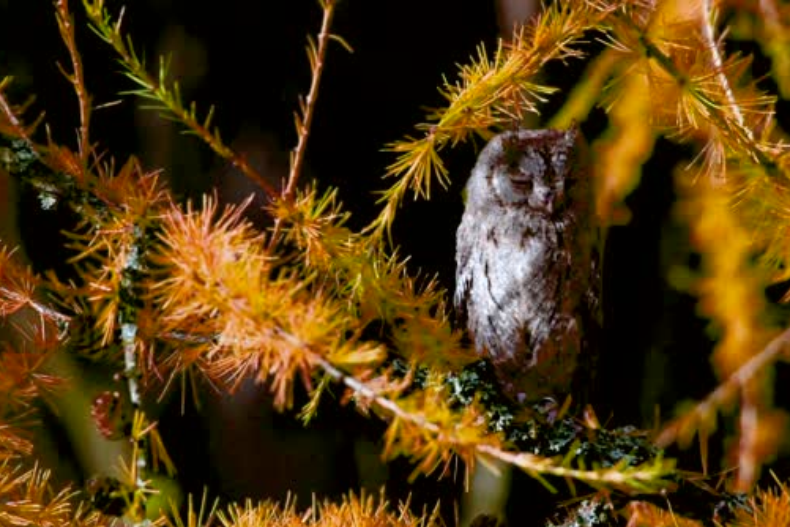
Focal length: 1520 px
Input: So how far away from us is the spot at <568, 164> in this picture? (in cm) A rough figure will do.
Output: Close to 147 cm.
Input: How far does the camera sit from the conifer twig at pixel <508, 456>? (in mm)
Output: Looks like 978 mm.
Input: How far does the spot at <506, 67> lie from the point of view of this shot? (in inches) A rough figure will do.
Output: Depth: 48 in.
